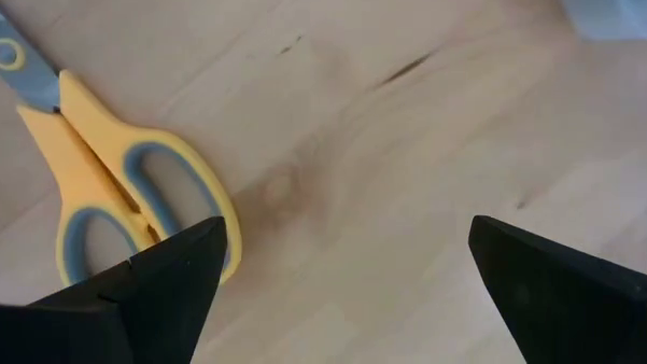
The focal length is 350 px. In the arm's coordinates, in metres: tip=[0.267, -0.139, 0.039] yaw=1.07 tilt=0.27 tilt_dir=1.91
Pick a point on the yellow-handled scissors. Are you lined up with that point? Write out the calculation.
Yellow-handled scissors: at (93, 148)
Going straight down, the gripper lands at: (316, 200)
Gap right in the image ≈ -0.088 m
Gap up in the image ≈ 0.026 m
Image right, in the arm's axes = (cos(yaw), sin(yaw)) = (cos(1.07), sin(1.07)) = (0.480, 0.877)
Image up, in the arm's axes = (-sin(yaw), cos(yaw)) = (-0.877, 0.480)
Move = gap right · image right + gap up · image up = -0.088 · (0.480, 0.877) + 0.026 · (-0.877, 0.480) = (-0.065, -0.065) m
New position = tip + move = (0.267, -0.139) + (-0.065, -0.065) = (0.202, -0.204) m
Distance to move = √((-0.065)² + (-0.065)²) = 0.092 m
Lined up (within 0.02 m)? 0.092 ≥ 0.02, so no
